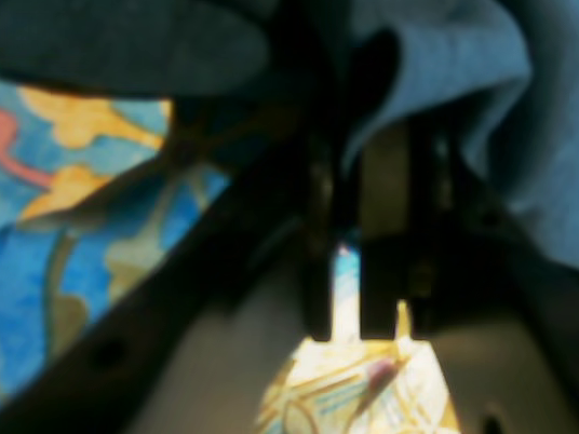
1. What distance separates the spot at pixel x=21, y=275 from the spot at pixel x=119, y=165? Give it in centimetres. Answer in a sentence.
I'd say 2.6 centimeters.
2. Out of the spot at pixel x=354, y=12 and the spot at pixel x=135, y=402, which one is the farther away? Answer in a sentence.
That would be the spot at pixel x=354, y=12.
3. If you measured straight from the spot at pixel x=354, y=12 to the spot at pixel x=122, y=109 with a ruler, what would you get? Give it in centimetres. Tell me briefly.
About 4.7 centimeters.
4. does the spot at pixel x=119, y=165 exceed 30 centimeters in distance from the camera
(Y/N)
N.
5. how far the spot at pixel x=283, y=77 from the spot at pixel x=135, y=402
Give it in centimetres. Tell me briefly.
About 6.6 centimeters, straight-line.
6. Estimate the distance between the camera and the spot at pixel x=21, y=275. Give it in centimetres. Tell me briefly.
Close to 11.5 centimeters.
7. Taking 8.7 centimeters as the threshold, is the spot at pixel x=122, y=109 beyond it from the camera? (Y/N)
Y.
